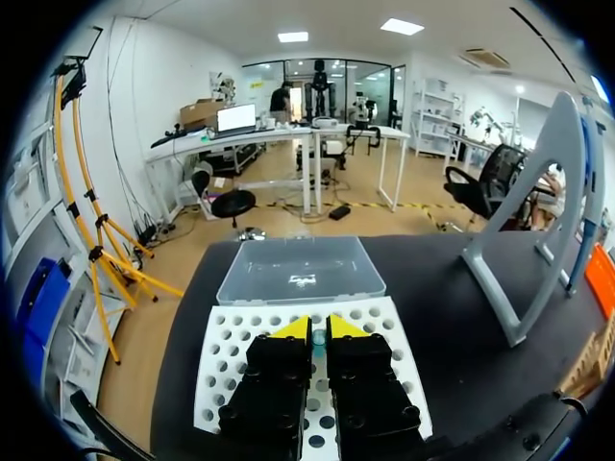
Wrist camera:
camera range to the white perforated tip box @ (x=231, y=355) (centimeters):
10.0
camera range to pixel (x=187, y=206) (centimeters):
203.3
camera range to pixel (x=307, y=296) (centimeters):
19.5
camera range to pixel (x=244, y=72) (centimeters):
377.7
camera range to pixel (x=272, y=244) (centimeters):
22.6
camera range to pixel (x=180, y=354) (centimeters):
14.7
